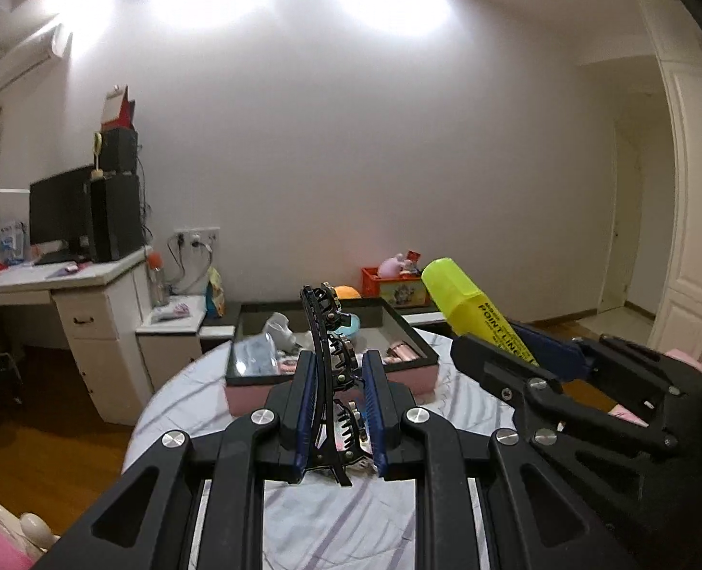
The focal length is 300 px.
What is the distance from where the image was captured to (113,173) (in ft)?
2.801

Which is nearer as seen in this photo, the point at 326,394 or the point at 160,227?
the point at 326,394

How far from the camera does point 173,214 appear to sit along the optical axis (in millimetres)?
1230

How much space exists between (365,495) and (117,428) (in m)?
1.371

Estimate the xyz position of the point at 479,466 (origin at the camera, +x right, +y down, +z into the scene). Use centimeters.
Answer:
(3.6, 4.9, 6.4)

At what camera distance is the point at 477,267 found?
1770 mm

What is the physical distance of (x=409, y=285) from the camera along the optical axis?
1431mm

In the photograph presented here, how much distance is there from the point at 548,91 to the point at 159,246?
2795 mm

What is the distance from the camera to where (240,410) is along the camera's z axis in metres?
0.323

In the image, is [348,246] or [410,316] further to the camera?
[348,246]

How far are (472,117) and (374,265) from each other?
3.562 ft

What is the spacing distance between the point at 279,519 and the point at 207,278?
135.2cm

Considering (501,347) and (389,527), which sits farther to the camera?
(389,527)

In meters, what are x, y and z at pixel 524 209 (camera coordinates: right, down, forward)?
(1.206, -0.517, 1.744)

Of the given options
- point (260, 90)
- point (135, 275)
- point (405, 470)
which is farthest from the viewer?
point (260, 90)

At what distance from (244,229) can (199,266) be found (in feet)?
0.960

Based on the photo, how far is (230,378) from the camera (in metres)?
0.311

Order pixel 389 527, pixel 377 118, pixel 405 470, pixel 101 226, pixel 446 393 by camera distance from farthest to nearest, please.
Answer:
pixel 377 118
pixel 101 226
pixel 446 393
pixel 389 527
pixel 405 470

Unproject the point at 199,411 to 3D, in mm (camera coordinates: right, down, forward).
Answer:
(-189, 161, 313)

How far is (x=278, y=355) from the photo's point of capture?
41.5 centimetres

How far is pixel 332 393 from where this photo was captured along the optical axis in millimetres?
108

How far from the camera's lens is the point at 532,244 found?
1852mm

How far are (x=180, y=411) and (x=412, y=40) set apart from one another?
6.195 feet
